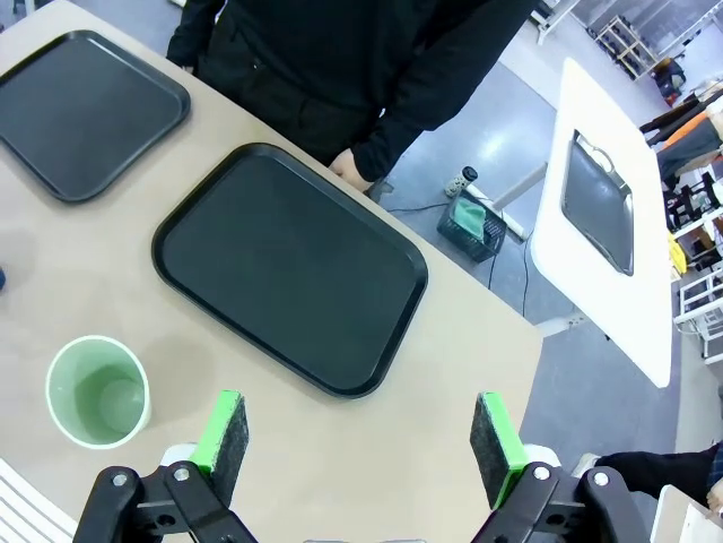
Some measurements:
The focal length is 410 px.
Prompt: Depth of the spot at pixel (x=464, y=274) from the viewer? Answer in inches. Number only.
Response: 25.9

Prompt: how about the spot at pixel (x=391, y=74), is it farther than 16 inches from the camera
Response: yep

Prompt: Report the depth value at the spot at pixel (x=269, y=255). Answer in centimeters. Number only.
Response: 52.7

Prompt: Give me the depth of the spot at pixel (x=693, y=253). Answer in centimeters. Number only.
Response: 315.9

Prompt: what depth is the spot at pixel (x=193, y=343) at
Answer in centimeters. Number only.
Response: 45.1

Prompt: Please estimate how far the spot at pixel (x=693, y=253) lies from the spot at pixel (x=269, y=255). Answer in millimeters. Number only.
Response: 4361

